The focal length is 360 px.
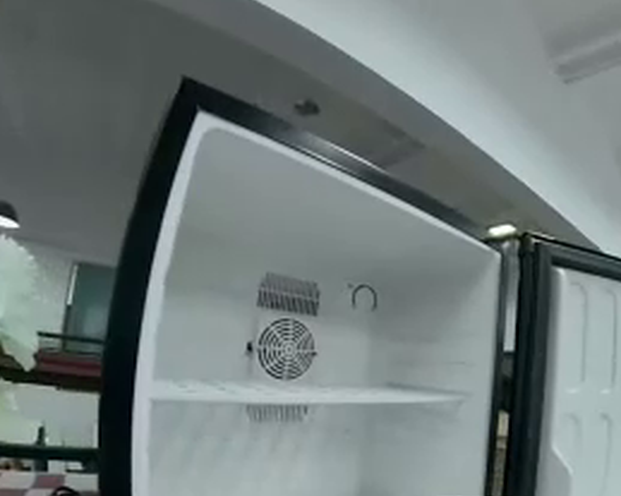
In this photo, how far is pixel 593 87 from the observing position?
2.344 m

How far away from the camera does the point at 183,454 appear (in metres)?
0.411

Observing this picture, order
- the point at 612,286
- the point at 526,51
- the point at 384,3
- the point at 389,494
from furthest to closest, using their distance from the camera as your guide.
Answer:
the point at 526,51
the point at 384,3
the point at 389,494
the point at 612,286

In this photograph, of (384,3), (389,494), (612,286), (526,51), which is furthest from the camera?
(526,51)

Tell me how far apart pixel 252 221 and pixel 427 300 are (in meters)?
0.267

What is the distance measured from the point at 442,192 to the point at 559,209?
6.025 feet

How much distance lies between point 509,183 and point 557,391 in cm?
190.5

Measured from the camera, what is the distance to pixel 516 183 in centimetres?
191.9

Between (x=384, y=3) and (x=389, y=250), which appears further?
(x=384, y=3)

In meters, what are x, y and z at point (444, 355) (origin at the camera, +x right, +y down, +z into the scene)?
(0.176, 0.145, 0.453)

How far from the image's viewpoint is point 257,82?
9.447 feet

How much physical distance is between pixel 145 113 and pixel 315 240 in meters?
3.483

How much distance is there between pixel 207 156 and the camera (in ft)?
1.027

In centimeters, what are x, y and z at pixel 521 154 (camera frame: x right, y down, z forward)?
(120.1, -61.9, 193.5)

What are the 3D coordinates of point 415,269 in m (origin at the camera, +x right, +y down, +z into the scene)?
(0.145, 0.028, 0.499)

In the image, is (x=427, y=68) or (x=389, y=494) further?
(x=427, y=68)

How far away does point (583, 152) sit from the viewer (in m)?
2.441

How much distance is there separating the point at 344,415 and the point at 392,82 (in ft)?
4.538

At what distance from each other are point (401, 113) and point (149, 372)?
5.360 ft

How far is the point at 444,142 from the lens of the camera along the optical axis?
1742 mm

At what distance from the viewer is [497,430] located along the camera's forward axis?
363 millimetres

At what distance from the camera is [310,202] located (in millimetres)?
371

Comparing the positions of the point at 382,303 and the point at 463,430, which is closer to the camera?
the point at 463,430
